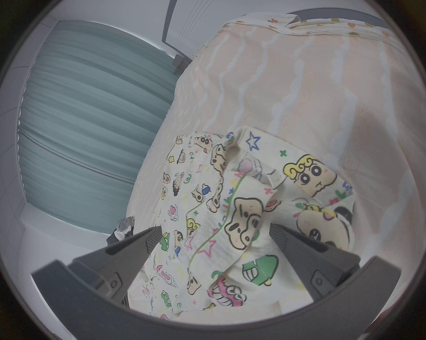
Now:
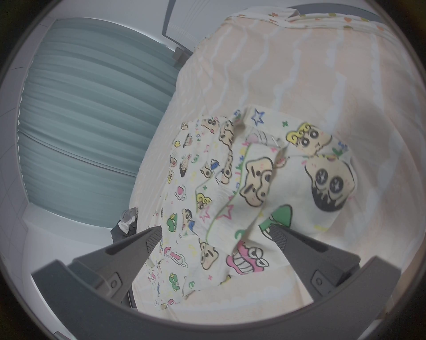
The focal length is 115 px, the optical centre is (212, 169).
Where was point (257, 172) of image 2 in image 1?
[245, 213]
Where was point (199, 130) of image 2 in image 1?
[192, 148]
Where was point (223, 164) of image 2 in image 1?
[213, 191]
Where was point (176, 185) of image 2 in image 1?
[169, 203]
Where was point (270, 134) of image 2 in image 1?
[265, 164]
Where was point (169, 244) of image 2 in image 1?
[161, 262]
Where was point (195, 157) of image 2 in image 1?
[188, 177]
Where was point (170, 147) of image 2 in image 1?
[164, 162]
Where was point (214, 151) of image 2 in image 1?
[205, 175]
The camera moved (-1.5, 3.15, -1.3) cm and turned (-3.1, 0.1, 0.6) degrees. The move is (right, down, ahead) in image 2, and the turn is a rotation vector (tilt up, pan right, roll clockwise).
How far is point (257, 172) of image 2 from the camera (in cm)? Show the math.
Match in image 1: (245, 213)
Lens distortion: small
With the camera's turn undone = (245, 213) rotated by (3.1, -0.1, -0.6) degrees = (245, 206)
Shift in y = 206 − 172 = 34 px
Pixels from centre = 206 − 169 = 37 px
Depth = (focal length × move down − pixels from centre × move ahead) ÷ shift = (115 × 3.15 − 37 × (-1.3)) ÷ 34 = (362.25 − (-48.1)) ÷ 34 = 410.35 ÷ 34 = 12.1 cm
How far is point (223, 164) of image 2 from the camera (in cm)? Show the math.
Match in image 1: (213, 191)
Lens distortion: small
With the camera's turn undone = (213, 191) rotated by (3.1, -0.1, -0.6) degrees = (213, 185)
Shift in y = 185 − 164 = 21 px
Pixels from centre = 185 − 169 = 16 px
Depth = (focal length × move down − pixels from centre × move ahead) ÷ shift = (115 × 3.15 − 16 × (-1.3)) ÷ 21 = (362.25 − (-20.8)) ÷ 21 = 383.05 ÷ 21 = 18.2 cm
